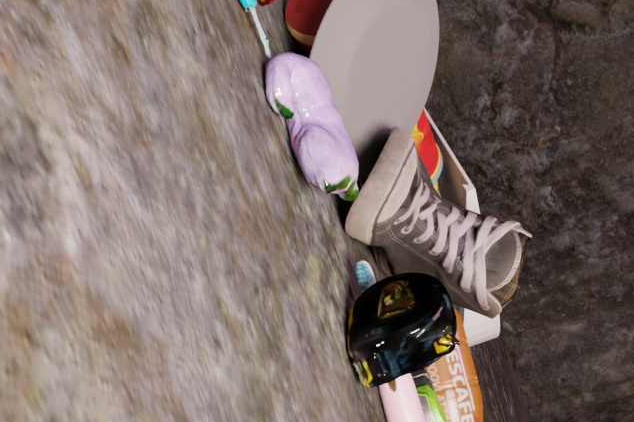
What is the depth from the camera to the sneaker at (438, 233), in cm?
72.9
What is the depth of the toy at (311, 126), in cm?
59.0
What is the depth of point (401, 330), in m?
0.569
